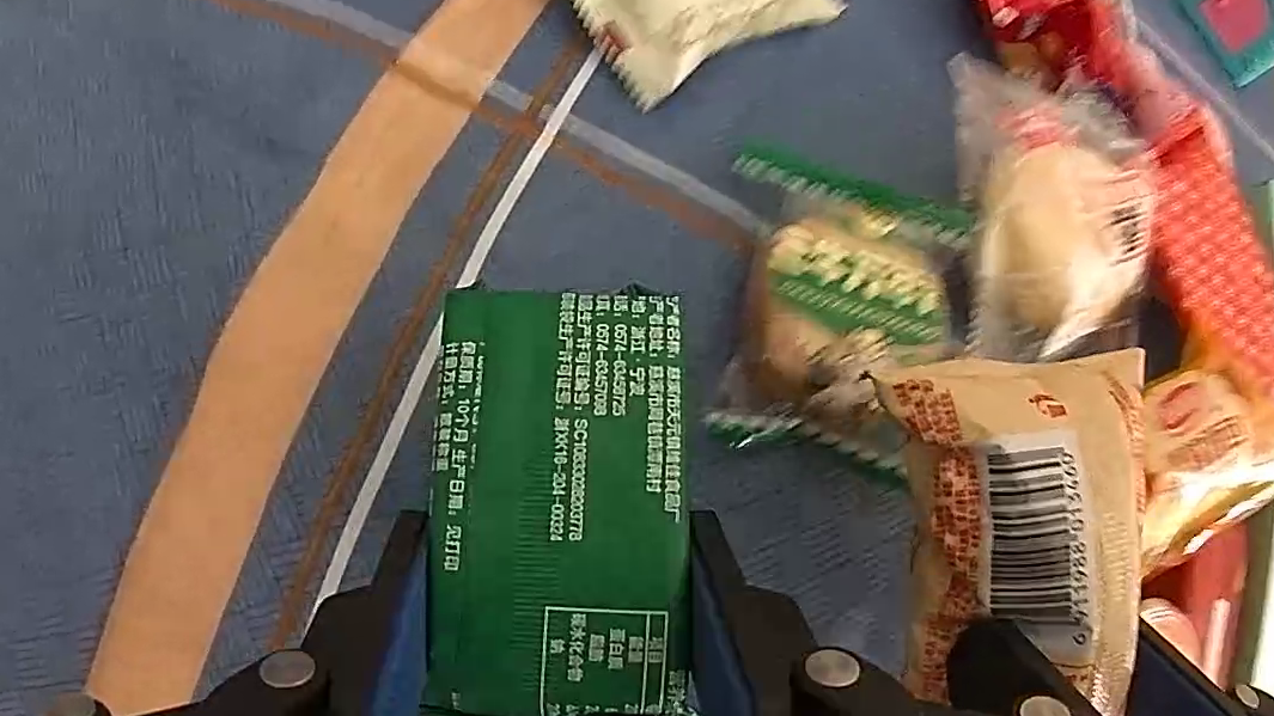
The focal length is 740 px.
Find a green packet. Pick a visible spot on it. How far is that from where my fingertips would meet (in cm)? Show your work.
Where the fingertips would meet: at (548, 535), depth ~ 13.1 cm
Green packet: at (559, 478), depth ~ 11.0 cm
Ahead = object depth - fingertip depth = 11.0 - 13.1 = -2.1 cm
Right of the fingertips ~ 0.2 cm
Down from the fingertips ~ -1.4 cm
Distance = sqrt(ahead**2 + right**2 + down**2) = sqrt((-2.1)**2 + 0.2**2 + (-1.4)**2) = 2.5 cm
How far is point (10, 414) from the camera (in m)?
0.116
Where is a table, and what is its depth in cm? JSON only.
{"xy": [74, 191], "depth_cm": 13.2}
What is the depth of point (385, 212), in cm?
14.3
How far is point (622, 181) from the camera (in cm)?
15.3
